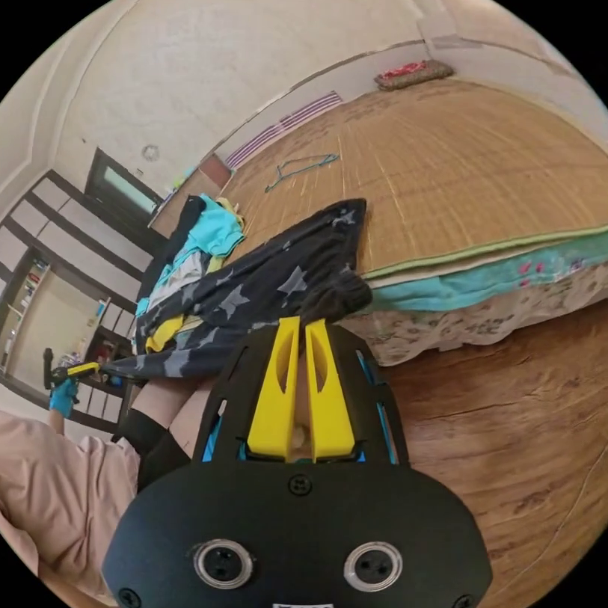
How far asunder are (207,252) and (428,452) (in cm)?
95.7

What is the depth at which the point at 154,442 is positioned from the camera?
0.298 m

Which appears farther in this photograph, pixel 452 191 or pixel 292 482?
pixel 452 191

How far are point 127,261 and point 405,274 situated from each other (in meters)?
3.427

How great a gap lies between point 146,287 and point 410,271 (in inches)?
41.02

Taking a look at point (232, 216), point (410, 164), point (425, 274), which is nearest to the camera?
point (425, 274)

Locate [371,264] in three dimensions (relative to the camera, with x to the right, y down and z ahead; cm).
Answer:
(9.6, -5.7, 29.1)

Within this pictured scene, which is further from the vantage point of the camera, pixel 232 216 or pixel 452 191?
pixel 232 216

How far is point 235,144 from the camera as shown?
1601mm

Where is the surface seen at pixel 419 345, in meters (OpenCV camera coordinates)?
(0.225, 0.078, 0.370)

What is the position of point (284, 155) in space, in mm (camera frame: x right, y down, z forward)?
(-104, -843, 1030)

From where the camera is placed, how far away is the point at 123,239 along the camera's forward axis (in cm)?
231.3

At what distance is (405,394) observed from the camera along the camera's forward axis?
23.62 inches

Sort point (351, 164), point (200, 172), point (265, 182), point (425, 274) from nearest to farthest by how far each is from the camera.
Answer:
point (425, 274) < point (351, 164) < point (265, 182) < point (200, 172)

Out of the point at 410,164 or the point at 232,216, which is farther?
the point at 232,216

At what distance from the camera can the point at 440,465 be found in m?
0.417

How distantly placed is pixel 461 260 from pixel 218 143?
222.8 cm

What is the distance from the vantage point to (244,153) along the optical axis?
1.652 metres

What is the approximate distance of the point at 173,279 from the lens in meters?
0.643

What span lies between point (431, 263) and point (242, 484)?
0.285m

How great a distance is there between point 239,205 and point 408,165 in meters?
0.743

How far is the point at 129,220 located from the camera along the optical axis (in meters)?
2.303

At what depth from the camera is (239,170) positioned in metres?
1.627
